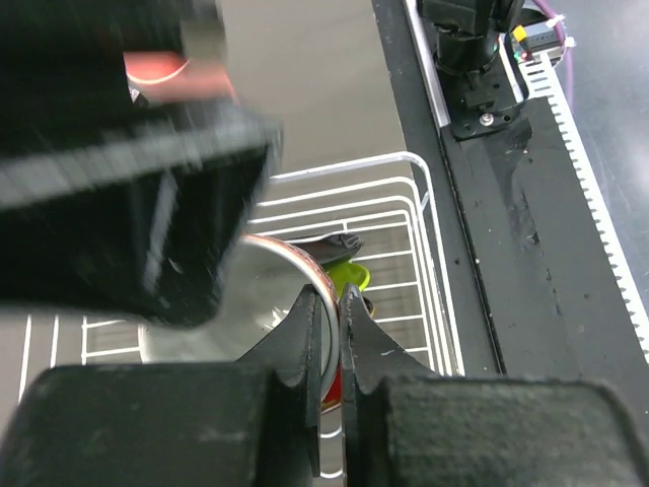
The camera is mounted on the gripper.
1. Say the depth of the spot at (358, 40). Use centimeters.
That's 47.9 centimeters.
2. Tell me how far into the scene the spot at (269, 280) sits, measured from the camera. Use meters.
Maybe 0.159 meters.
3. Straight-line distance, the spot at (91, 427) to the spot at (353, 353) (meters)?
I get 0.059 meters.
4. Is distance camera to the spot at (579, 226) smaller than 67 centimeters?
Yep.
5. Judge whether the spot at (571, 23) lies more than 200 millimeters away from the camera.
Yep.
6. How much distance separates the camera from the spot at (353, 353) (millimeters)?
It's roughly 84 millimeters from the lens.
